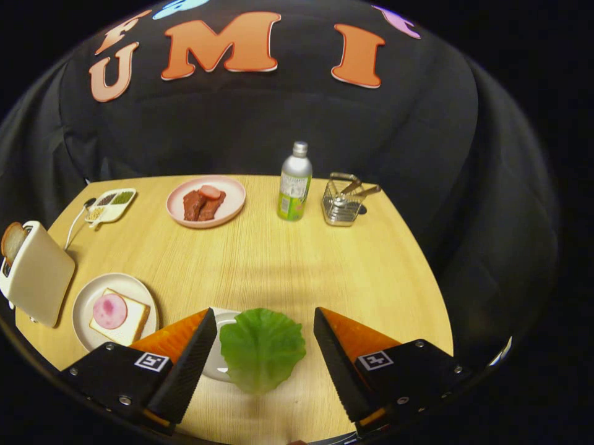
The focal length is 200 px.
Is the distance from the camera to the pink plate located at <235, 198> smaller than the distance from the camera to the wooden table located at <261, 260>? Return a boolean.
false

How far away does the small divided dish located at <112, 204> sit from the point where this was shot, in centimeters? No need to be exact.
40cm

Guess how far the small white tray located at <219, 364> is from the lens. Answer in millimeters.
202mm

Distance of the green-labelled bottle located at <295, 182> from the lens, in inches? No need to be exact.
15in

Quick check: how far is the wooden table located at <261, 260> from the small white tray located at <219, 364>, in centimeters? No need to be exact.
22cm

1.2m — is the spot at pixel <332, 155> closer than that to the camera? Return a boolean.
true

